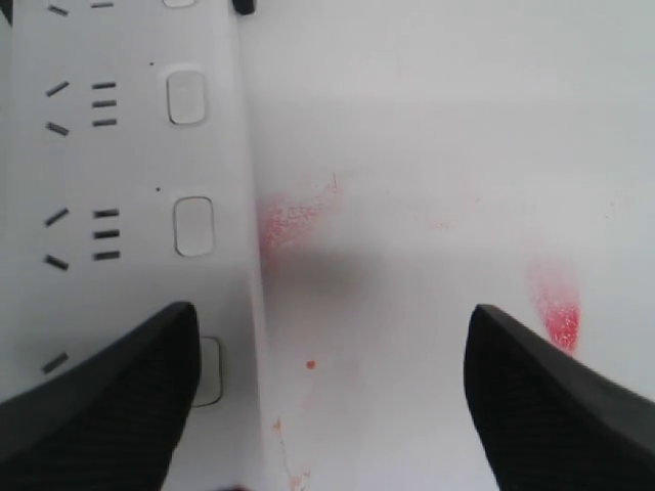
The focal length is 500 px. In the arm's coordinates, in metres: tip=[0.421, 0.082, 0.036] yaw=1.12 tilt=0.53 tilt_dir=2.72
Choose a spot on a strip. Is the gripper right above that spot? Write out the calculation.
Strip: at (64, 212)
Spot straight below the gripper: (330, 350)
Offset right in the picture ≈ -0.079 m
Offset up in the picture ≈ 0.042 m
Picture right, in the arm's axes = (cos(yaw), sin(yaw)) = (cos(1.12), sin(1.12)) = (0.436, 0.900)
Picture up, in the arm's axes = (-sin(yaw), cos(yaw)) = (-0.900, 0.436)
Move = offset right * picture right + offset up * picture up = -0.079 * (0.436, 0.900) + 0.042 * (-0.900, 0.436) = (-0.072, -0.053) m
Goal = tip + move = (0.421, 0.082) + (-0.072, -0.053) = (0.349, 0.029) m
Distance to move = sqrt((-0.072)^2 + (-0.053)^2) = 0.089 m
Lined up (within 0.02 m)? 0.089 >= 0.02, so no
